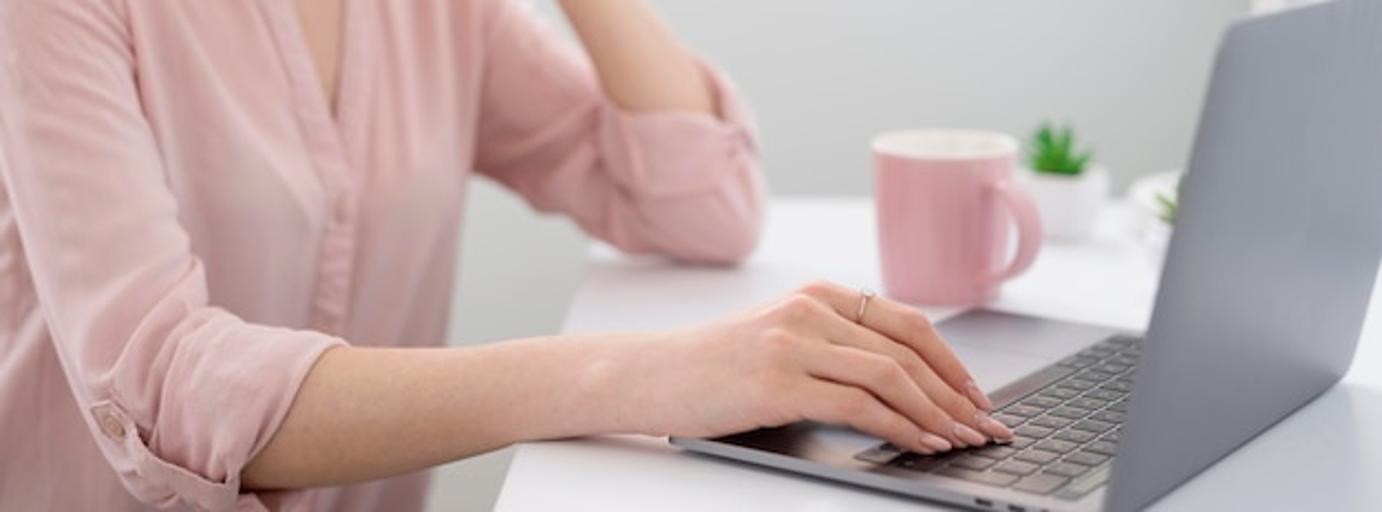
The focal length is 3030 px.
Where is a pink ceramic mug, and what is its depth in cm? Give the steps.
Position in the image: (950, 215)
Opposite edges: (930, 131), (972, 303)
Apparent span = sqrt((972 - 930)^2 + (303 - 131)^2) = 177 px
Actual span: about 10.7 cm
Depth = focal length * actual span / apparent span = 3030 * 10.7 / 177 = 183.2 cm
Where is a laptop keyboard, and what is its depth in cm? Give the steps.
Position in the image: (1047, 429)
Opposite edges: (857, 457), (1131, 387)
Apparent span = sqrt((1131 - 857)^2 + (457 - 387)^2) = 283 px
Actual span: about 14.0 cm
Depth = focal length * actual span / apparent span = 3030 * 14.0 / 283 = 149.9 cm
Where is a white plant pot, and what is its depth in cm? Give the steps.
Position in the image: (1069, 201)
Opposite edges: (1032, 197), (1107, 201)
Apparent span = sqrt((1107 - 1032)^2 + (201 - 197)^2) = 75 px
Actual span: about 5.0 cm
Depth = focal length * actual span / apparent span = 3030 * 5.0 / 75 = 202.0 cm
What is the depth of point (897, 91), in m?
2.578
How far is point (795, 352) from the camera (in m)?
1.497
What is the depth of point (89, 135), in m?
1.638
